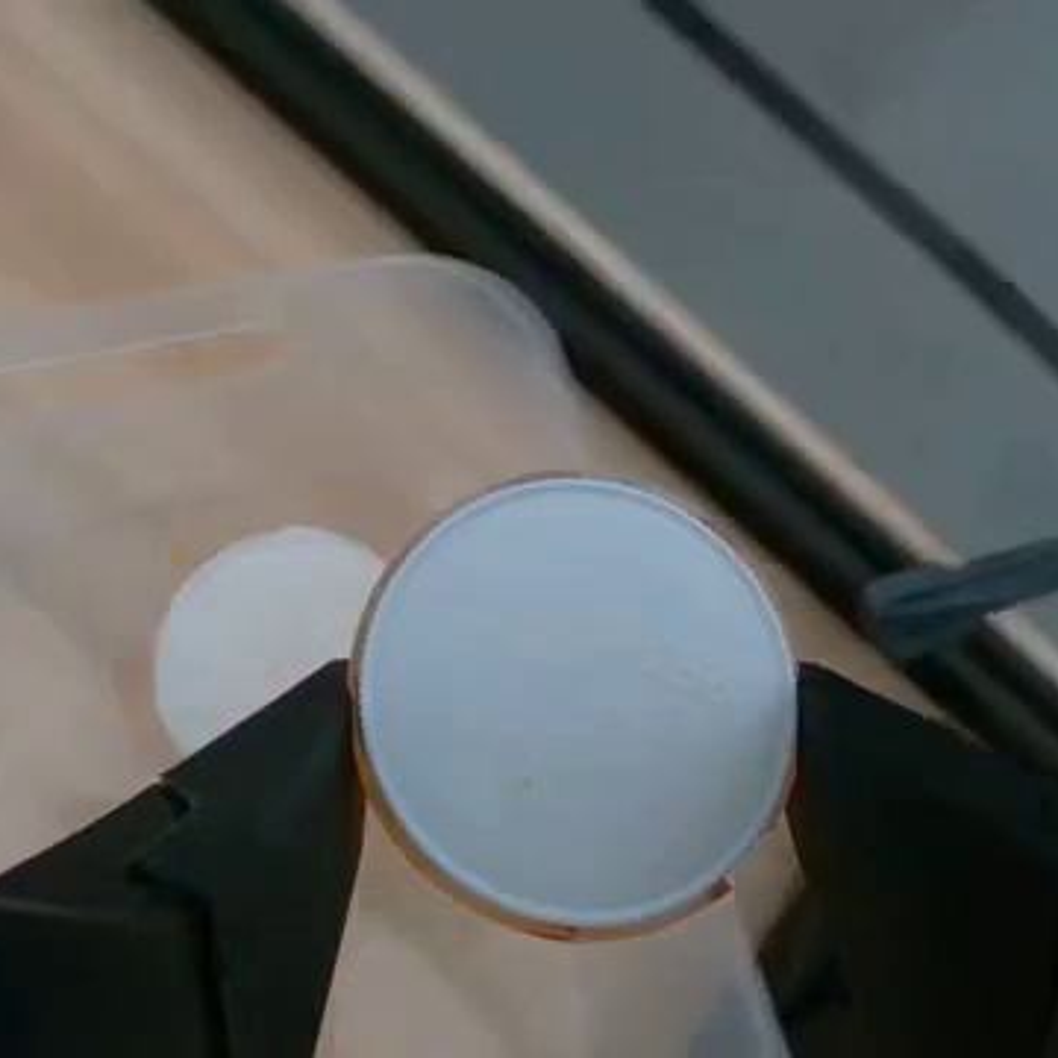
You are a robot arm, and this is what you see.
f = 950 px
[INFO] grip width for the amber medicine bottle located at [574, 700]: 4 centimeters
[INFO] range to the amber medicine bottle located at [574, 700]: 10 centimeters
